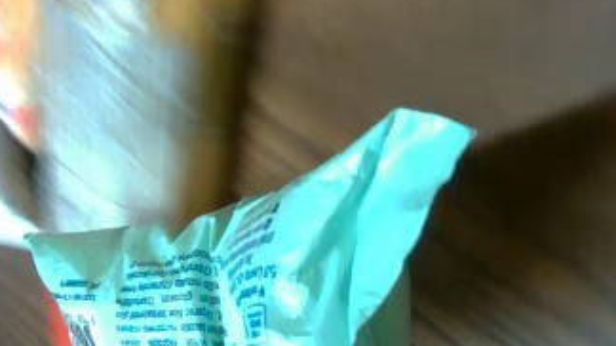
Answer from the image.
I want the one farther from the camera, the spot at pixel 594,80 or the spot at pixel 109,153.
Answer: the spot at pixel 109,153
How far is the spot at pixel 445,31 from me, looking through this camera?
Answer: approximately 13.5 cm
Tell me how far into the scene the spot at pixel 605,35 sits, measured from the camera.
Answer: approximately 11.2 cm
